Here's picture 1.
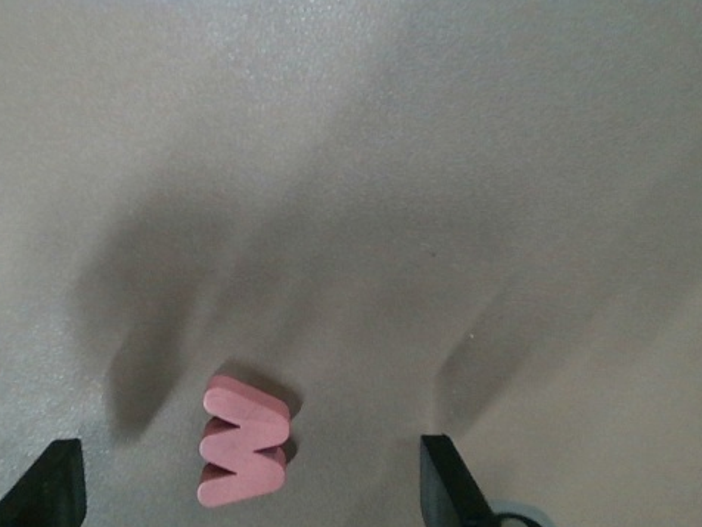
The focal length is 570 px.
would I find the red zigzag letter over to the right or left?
Left.

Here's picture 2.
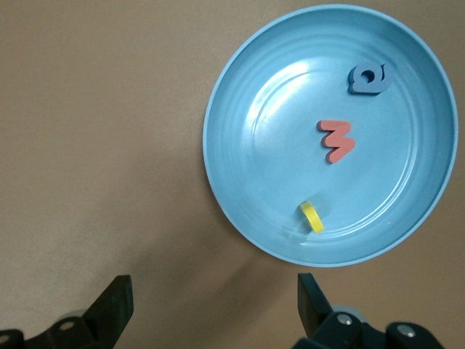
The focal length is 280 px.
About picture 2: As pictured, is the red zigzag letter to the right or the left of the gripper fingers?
Right.

